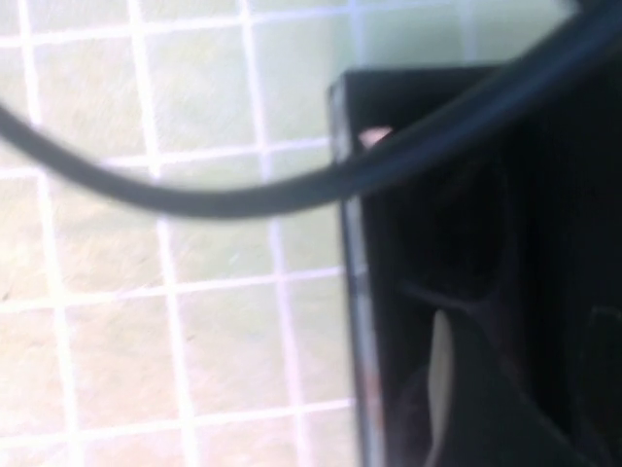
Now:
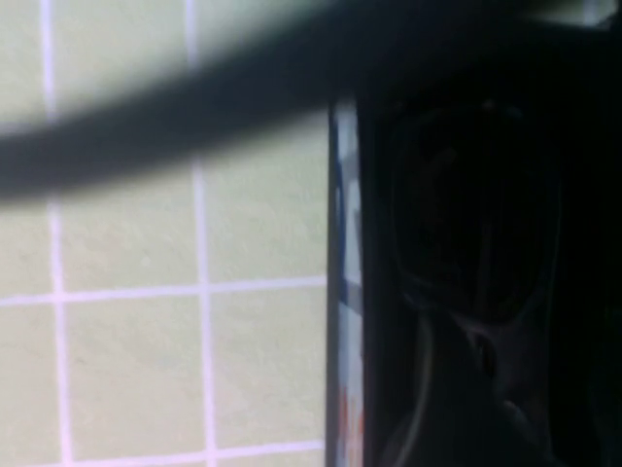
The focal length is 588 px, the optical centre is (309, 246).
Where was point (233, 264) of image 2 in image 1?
[303, 255]
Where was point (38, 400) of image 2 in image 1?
[159, 371]
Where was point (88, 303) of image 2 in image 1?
[193, 293]
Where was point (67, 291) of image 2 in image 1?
[176, 284]
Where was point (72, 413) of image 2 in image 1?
[185, 380]
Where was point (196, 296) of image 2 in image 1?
[274, 284]
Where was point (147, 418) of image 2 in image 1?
[243, 382]
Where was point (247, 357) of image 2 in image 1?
[319, 330]
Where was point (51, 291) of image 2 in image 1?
[164, 285]
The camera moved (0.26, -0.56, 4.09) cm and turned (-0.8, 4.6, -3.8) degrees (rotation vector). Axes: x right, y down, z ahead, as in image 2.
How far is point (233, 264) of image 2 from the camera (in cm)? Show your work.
Match in image 1: (303, 255)
Lens distortion: small
Corrected for the turn = (303, 255) rotated by (0.8, -4.6, 3.8) degrees = (255, 245)
Parallax in x = 255 - 233 = 22 px
Pixels from centre = 255 - 309 = -54 px
Depth = (focal length * move right - pixels from centre * move ahead) / parallax = (588 * 0.26 - (-54) * 4.09) / 22 = (152.88 - (-220.86)) / 22 = 373.74 / 22 = 17.0 cm
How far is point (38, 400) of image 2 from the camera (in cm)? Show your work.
Match in image 1: (159, 371)
Lens distortion: small
Corrected for the turn = (159, 371) rotated by (0.8, -4.6, 3.8) degrees = (100, 353)
Parallax in x = 100 - 38 = 62 px
Pixels from centre = 100 - 309 = -209 px
Depth = (focal length * move right - pixels from centre * move ahead) / parallax = (588 * 0.26 - (-209) * 4.09) / 62 = (152.88 - (-854.81)) / 62 = 1007.69 / 62 = 16.3 cm
